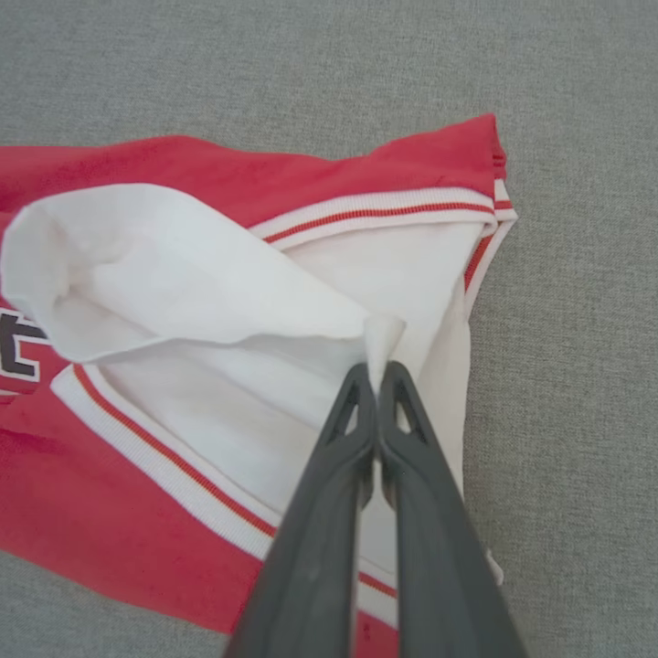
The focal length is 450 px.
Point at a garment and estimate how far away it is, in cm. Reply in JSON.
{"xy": [121, 298], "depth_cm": 15.7}
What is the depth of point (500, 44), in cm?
21.9
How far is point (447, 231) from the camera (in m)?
0.17
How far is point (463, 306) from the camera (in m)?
0.17
